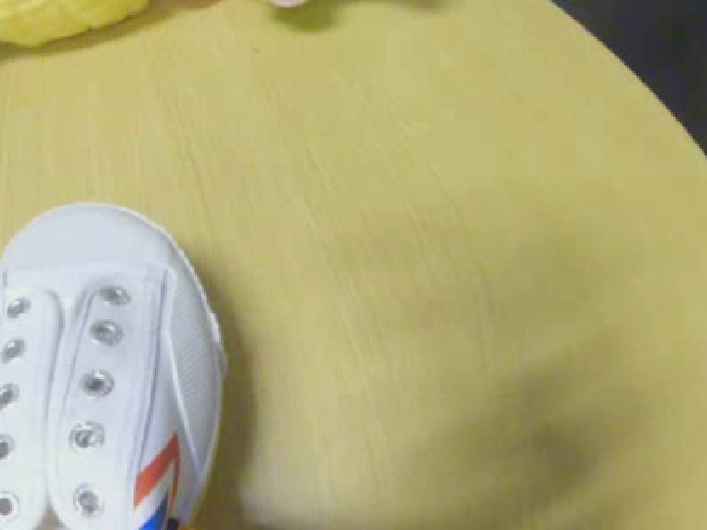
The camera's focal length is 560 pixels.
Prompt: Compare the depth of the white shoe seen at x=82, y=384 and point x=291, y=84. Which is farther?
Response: point x=291, y=84

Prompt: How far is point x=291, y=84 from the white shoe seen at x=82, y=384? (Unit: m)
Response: 0.253

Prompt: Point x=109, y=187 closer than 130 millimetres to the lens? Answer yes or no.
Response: No

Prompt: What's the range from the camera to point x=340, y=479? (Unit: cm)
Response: 20.7

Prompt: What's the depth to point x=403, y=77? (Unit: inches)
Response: 13.0

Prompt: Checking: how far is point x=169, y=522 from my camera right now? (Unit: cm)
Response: 12.6

